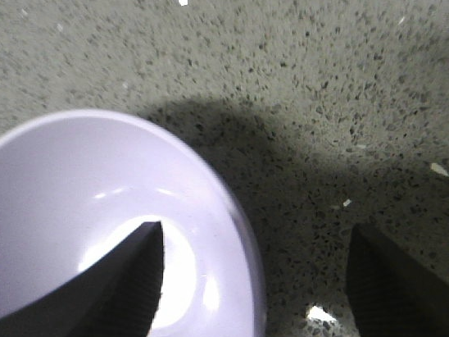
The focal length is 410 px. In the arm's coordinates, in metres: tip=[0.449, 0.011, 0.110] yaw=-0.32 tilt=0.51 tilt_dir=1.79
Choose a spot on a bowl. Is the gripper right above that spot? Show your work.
Bowl: at (84, 175)
Spot straight below the gripper: (258, 255)
Offset right in the image ≈ -0.084 m
Offset up in the image ≈ 0.023 m
Image right, in the arm's axes = (cos(yaw), sin(yaw)) = (cos(-0.32), sin(-0.32)) = (0.949, -0.315)
Image up, in the arm's axes = (-sin(yaw), cos(yaw)) = (0.315, 0.949)
Move = offset right * image right + offset up * image up = -0.084 * (0.949, -0.315) + 0.023 * (0.315, 0.949) = (-0.072, 0.048) m
Goal = tip + move = (0.449, 0.011) + (-0.072, 0.048) = (0.377, 0.059) m
Length of the move = sqrt((-0.072)^2 + 0.048^2) = 0.087 m
Lined up (within 0.02 m)? 0.087 >= 0.02, so no
